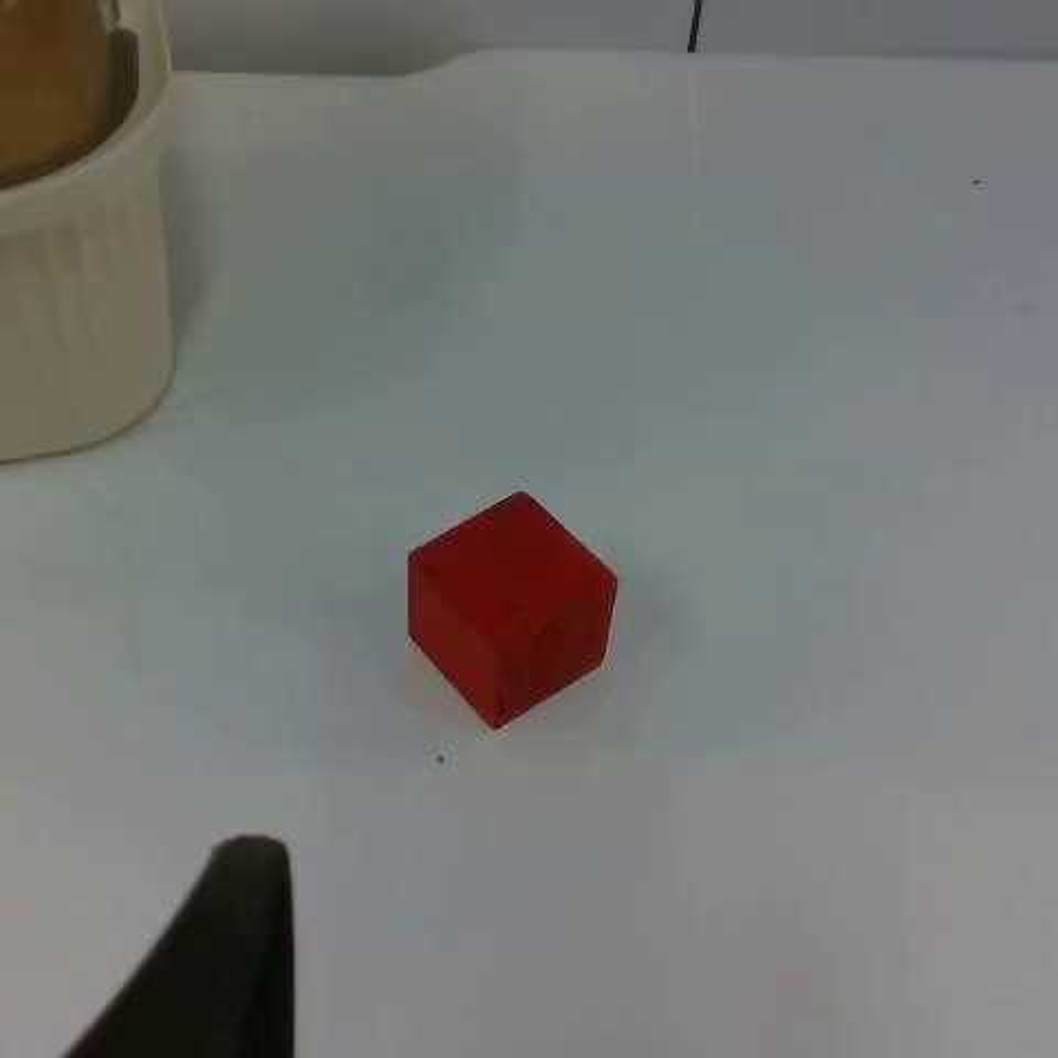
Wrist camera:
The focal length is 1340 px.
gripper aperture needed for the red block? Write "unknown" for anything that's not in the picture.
about 6.9 cm
